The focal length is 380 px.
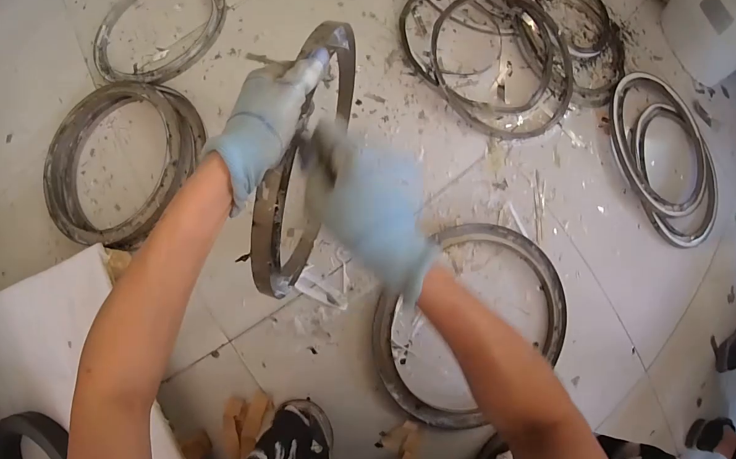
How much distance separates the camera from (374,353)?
60.2 cm

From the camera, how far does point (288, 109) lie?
0.270 meters

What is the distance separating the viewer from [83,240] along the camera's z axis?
59.4cm

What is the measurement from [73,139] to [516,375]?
896mm

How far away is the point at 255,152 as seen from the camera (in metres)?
0.263

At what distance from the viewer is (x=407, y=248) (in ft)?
0.955

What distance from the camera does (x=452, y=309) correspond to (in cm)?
28.1

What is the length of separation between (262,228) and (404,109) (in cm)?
45.2

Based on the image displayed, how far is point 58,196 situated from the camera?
605 mm

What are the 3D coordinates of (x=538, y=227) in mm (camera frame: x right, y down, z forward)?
(318, 4, 657)

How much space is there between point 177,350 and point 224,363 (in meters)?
0.091

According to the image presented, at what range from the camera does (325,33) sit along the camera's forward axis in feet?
1.095

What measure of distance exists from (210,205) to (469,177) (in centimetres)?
51.2

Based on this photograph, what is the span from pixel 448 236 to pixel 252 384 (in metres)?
0.418

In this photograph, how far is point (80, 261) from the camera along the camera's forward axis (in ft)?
1.639

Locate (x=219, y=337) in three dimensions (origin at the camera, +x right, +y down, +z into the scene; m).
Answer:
(-0.248, 0.193, 0.602)

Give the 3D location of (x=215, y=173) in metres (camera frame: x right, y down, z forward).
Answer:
(-0.108, -0.039, 0.252)
